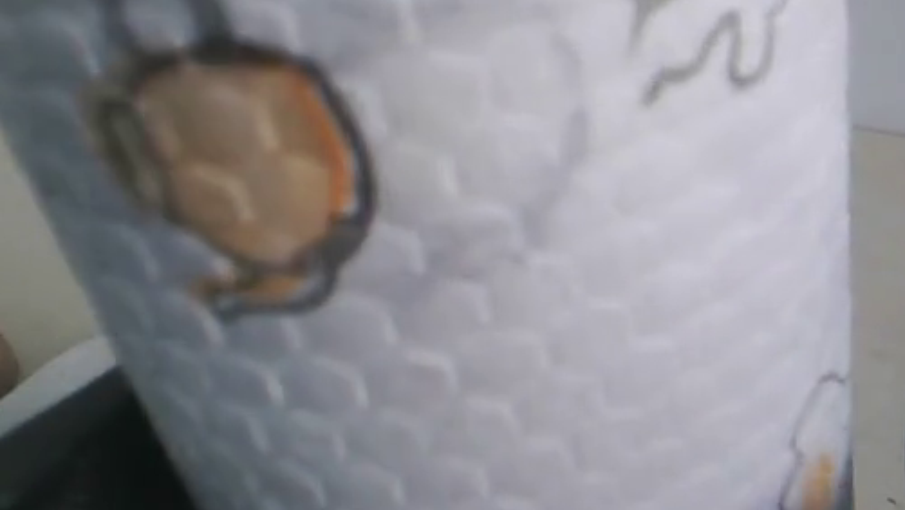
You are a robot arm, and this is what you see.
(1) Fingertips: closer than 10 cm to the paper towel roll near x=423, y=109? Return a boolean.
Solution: True
